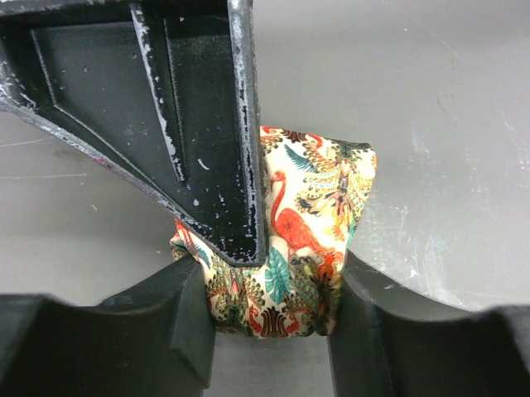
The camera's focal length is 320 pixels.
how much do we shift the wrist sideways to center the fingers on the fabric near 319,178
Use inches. Right 0.6 inches.
